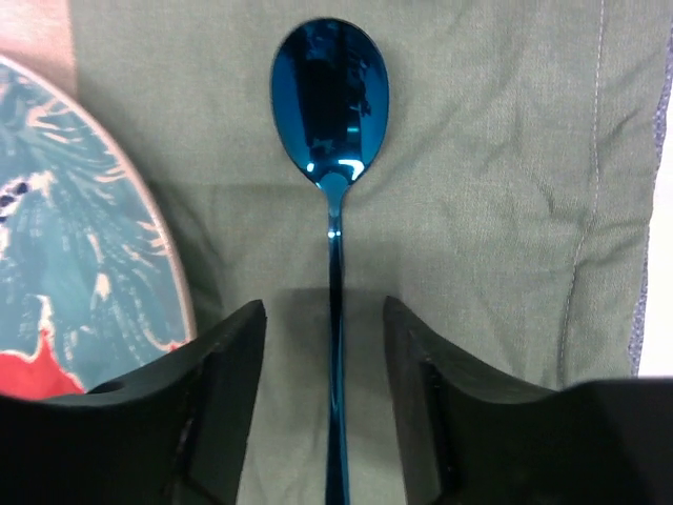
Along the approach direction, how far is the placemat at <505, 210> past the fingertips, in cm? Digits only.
2.3
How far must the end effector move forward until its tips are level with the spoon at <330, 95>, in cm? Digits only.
4.0
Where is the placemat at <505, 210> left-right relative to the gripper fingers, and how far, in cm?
right by 6.3
